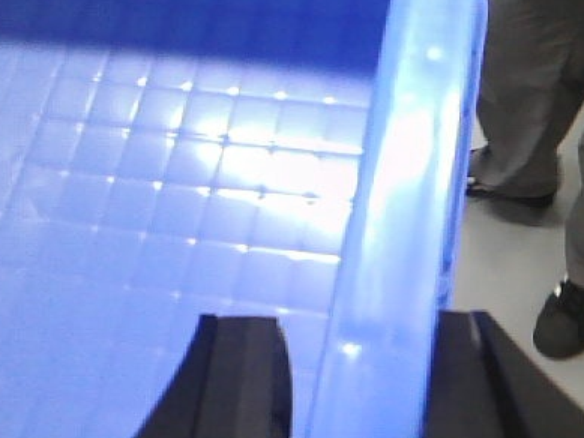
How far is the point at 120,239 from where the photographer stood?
0.286m

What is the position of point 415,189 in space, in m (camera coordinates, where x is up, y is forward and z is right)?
(0.004, 0.105, 0.018)

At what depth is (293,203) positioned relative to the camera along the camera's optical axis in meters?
0.286

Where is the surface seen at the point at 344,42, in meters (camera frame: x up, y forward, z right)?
(0.079, 0.323, 0.023)

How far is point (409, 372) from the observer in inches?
3.94

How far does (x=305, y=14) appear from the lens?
1.050 ft

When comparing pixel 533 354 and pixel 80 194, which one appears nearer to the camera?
pixel 80 194

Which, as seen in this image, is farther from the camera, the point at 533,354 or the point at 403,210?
the point at 533,354

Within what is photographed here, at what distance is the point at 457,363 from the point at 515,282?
143.2 centimetres

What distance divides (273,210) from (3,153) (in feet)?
0.381

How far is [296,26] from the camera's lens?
0.322 m

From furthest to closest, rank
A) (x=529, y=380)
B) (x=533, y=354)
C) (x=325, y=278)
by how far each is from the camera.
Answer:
(x=533, y=354) → (x=325, y=278) → (x=529, y=380)

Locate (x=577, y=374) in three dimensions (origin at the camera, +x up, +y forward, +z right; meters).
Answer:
(-0.284, 1.347, 0.521)

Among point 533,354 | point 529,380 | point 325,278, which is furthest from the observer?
point 533,354

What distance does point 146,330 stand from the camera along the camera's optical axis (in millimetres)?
281

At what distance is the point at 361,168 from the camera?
11.4 cm

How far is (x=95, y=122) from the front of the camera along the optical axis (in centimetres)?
31.3

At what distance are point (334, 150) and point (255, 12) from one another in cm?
7.6

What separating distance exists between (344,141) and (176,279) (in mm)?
86

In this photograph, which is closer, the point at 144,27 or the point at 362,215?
the point at 362,215

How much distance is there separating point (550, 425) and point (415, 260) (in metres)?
0.028

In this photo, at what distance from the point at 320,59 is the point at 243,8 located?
41mm

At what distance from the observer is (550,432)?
0.081 metres
